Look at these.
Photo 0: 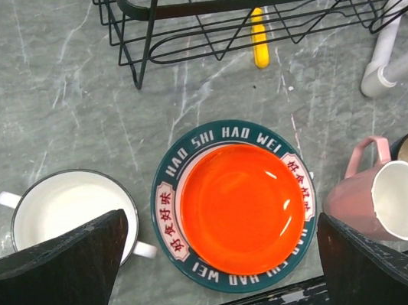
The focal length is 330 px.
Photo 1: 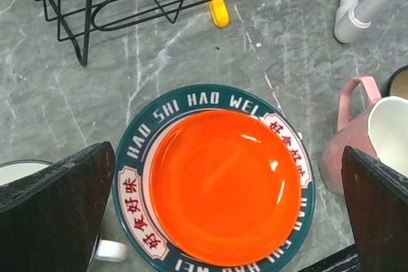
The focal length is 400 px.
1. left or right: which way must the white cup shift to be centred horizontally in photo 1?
right
